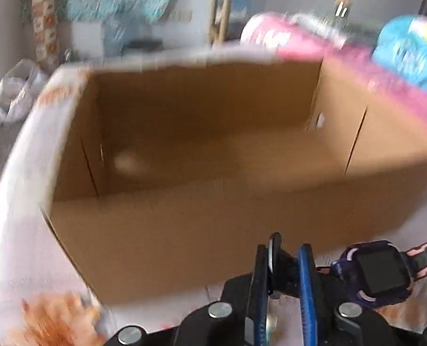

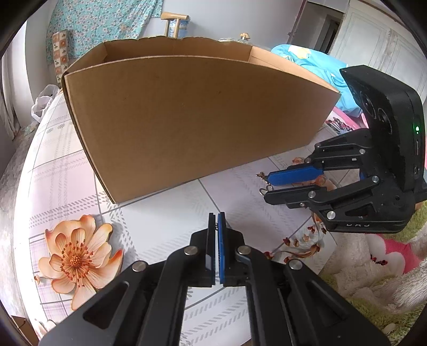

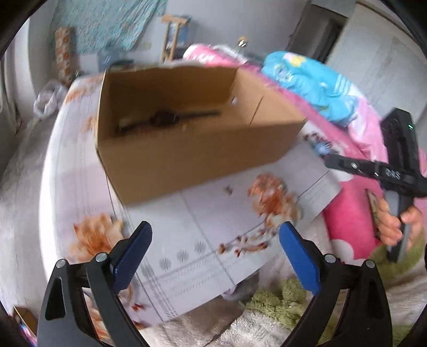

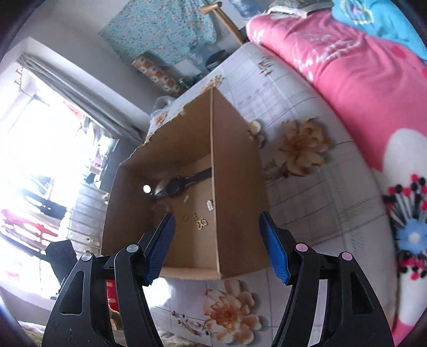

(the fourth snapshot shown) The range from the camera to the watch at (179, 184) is 0.324 m.
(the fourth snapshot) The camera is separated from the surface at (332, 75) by 0.187 m.
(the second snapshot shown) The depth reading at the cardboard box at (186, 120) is 0.094 m.
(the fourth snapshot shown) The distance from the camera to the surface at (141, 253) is 0.070 m.
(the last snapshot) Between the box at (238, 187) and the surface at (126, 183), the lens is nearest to the box at (238, 187).
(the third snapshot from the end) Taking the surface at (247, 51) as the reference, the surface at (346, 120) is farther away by 0.116 m.
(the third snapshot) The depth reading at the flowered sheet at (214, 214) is 0.227 m.
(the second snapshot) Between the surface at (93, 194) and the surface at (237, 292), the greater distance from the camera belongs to the surface at (93, 194).
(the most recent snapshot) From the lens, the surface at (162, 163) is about 0.343 m away.
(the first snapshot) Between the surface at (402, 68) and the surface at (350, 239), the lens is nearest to the surface at (350, 239).
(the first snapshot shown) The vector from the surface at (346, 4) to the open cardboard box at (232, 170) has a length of 1.191 m.
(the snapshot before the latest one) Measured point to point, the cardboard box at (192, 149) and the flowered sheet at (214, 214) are 0.102 m apart.
